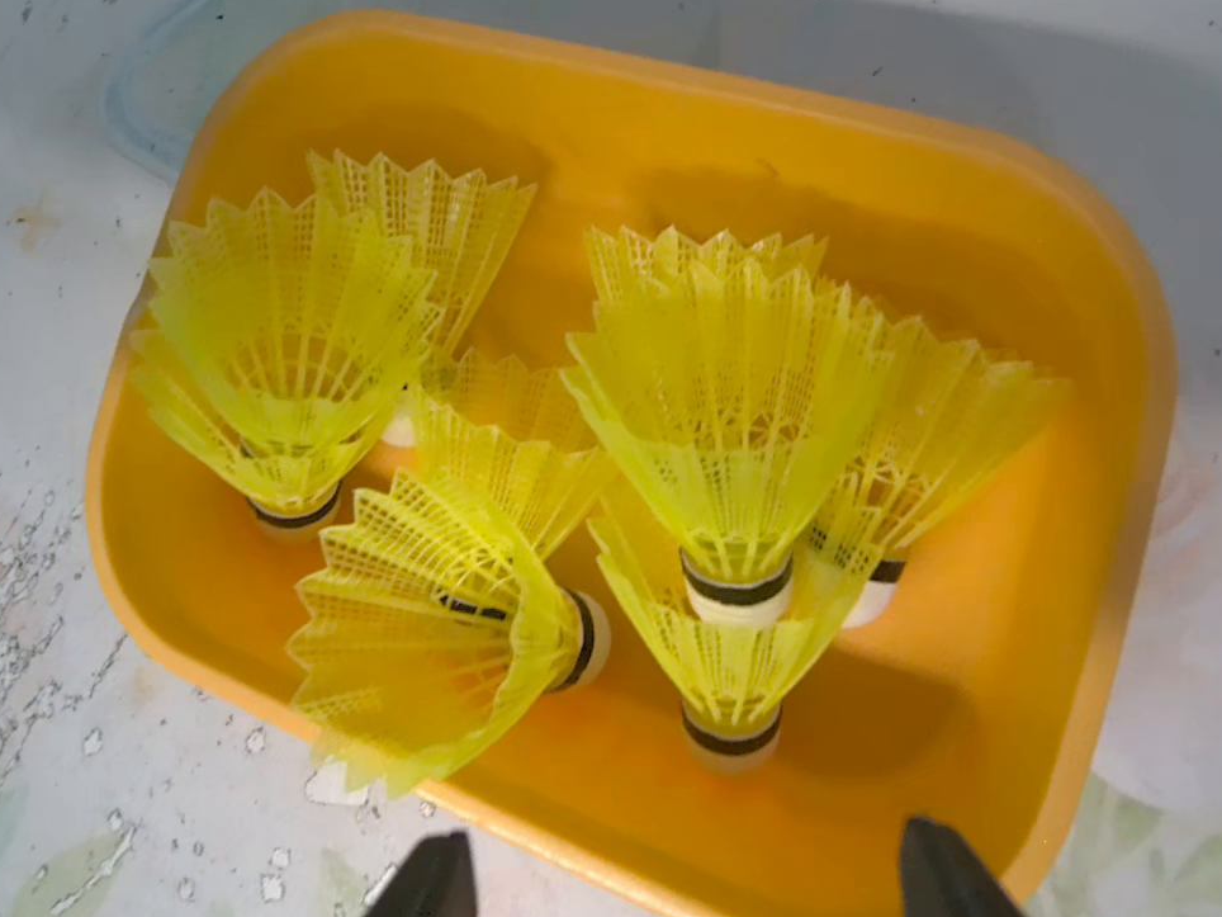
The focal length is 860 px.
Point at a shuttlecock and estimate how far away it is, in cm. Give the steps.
Position in the image: (284, 346)
Opposite edges: (197, 457), (345, 213)
Size in pixels = √((345 - 197)² + (457 - 213)²) = 285 px
Real size ≈ 6.9 cm
Distance = focal length × real size / size in pixels = 860 × 6.9 / 285 = 20.8 cm
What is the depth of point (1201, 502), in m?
0.224
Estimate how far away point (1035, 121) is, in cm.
25.1
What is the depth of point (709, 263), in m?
0.198
